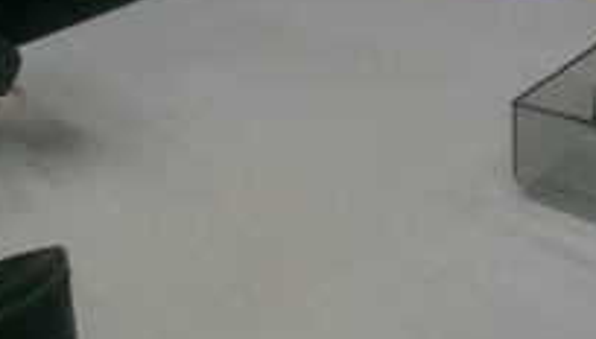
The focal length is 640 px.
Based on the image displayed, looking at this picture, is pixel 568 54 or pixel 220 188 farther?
pixel 568 54

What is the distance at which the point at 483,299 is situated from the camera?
22.0 centimetres

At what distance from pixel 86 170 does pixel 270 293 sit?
0.162 metres

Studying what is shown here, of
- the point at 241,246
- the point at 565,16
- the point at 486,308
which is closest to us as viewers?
the point at 486,308

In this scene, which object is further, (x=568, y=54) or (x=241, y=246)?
(x=568, y=54)

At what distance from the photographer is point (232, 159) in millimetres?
338

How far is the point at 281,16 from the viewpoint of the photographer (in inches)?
20.51

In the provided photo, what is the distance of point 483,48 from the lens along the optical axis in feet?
1.309

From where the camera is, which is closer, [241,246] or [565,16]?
[241,246]

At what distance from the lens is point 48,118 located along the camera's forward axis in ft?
1.411

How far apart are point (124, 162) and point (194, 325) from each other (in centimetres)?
14.9

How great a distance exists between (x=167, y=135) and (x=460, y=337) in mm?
226

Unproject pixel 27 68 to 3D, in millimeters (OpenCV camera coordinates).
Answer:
(-214, -79, 521)

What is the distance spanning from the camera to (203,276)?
0.849 ft

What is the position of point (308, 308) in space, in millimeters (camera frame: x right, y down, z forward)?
(4, 52, 232)

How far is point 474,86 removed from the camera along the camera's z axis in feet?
1.180

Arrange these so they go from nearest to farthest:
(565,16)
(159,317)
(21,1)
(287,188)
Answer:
1. (159,317)
2. (287,188)
3. (565,16)
4. (21,1)

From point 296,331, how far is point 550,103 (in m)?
0.138

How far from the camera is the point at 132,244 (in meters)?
0.288

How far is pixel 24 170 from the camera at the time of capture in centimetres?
37.0

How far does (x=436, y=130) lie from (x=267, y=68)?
0.149 m

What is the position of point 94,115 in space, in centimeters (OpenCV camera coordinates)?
(-13.1, -3.4, 42.0)

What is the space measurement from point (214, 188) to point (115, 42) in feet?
0.895
